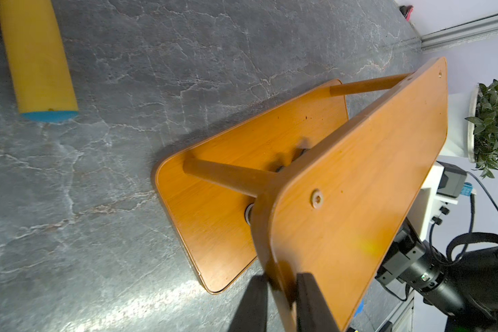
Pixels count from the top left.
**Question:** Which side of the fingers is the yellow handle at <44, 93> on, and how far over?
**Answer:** I'd say 12.7 centimeters to the left.

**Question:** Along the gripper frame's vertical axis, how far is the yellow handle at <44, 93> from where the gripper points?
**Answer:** The gripper should go 6.1 centimeters up.

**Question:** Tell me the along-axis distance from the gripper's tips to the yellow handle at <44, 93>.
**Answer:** About 6.4 centimeters along the axis.

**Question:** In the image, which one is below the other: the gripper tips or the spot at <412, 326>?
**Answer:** The spot at <412, 326> appears below the gripper tips in the image.

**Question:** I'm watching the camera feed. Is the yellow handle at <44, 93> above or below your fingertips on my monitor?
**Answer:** In the image, the yellow handle at <44, 93> is above the fingertips.

